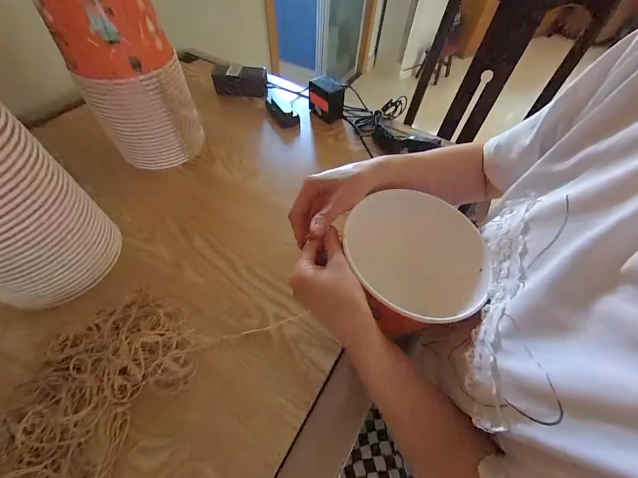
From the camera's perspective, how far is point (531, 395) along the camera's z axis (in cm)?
18.6

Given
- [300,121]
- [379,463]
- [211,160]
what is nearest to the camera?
[379,463]

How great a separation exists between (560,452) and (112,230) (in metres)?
0.530

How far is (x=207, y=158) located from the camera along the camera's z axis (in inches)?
21.62

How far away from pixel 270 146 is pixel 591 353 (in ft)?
1.841

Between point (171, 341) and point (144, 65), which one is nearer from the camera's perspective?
point (171, 341)

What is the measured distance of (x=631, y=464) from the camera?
0.132 m

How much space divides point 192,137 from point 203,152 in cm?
3.8

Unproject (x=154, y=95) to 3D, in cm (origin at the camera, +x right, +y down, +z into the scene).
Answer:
(-26.8, -23.3, 44.1)

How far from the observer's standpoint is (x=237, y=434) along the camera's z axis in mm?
304

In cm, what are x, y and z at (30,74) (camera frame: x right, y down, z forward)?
(-64.4, -36.7, 60.5)

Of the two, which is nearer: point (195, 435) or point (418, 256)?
point (195, 435)

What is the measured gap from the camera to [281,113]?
61.7 cm

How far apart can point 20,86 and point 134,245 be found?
0.568 metres

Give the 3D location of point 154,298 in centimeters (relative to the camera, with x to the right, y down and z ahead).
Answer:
(-22.7, 8.2, 37.5)

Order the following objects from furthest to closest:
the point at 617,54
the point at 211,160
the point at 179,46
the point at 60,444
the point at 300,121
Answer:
1. the point at 179,46
2. the point at 300,121
3. the point at 211,160
4. the point at 60,444
5. the point at 617,54

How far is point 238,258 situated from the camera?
432 millimetres

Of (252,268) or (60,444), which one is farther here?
(252,268)

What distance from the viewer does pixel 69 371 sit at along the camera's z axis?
11.89 inches

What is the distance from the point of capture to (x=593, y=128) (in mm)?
232

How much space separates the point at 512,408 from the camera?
0.195 m

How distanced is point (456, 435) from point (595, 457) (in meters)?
0.119

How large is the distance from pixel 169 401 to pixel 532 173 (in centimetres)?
47.5
